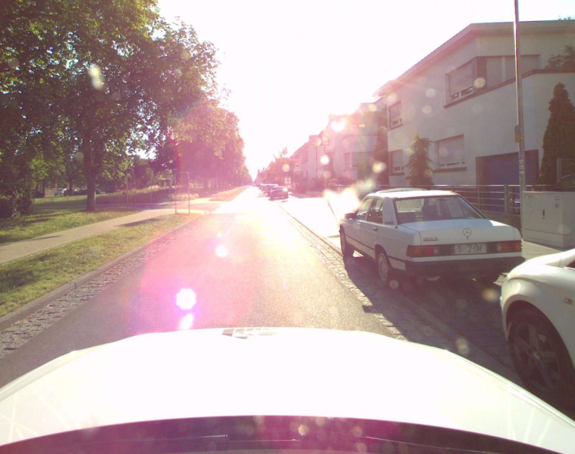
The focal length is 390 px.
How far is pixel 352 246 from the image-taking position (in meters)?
8.20

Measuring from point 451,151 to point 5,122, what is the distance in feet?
60.2

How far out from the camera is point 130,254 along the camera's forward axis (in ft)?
29.1

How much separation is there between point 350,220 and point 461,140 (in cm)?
1313

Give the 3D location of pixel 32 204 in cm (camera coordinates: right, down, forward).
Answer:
(-1378, -116, 1965)

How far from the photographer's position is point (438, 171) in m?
20.5

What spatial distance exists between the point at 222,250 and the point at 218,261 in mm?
1402

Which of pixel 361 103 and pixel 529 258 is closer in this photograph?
pixel 529 258

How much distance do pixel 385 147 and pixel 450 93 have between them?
528 inches

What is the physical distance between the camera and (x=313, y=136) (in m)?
69.3

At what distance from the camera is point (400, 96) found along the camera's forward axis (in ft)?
81.1

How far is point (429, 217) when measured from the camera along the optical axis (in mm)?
5650

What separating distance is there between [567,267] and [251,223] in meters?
13.4

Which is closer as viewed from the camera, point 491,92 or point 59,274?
point 59,274

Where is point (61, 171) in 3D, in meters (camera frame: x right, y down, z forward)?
(-39.71, -9.43, 63.75)

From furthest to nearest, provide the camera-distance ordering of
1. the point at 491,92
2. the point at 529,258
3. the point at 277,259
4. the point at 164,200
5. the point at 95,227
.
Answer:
the point at 164,200
the point at 491,92
the point at 95,227
the point at 277,259
the point at 529,258

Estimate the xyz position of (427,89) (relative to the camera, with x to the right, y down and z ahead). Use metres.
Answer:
(7.40, -7.35, 21.03)

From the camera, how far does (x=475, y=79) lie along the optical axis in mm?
16719

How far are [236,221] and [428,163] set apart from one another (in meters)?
11.4

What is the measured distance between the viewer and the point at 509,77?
1672 cm

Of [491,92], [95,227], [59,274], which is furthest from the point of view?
[491,92]

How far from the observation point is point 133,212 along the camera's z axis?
20.0 meters

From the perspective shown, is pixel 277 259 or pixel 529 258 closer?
pixel 529 258
